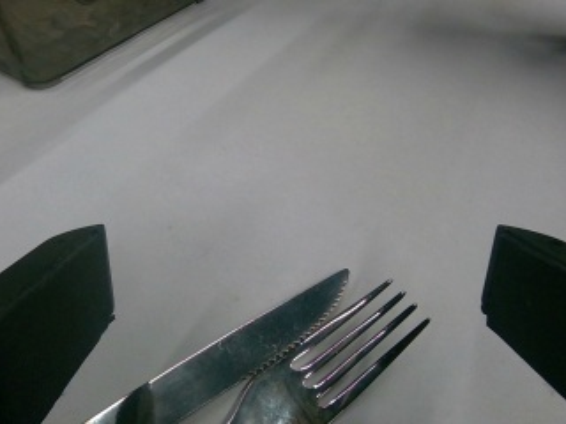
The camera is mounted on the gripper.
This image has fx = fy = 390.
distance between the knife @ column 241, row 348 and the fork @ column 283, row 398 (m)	0.02
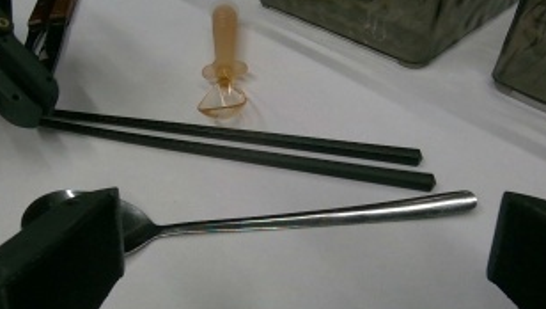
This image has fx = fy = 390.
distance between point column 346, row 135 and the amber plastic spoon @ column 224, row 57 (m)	0.10
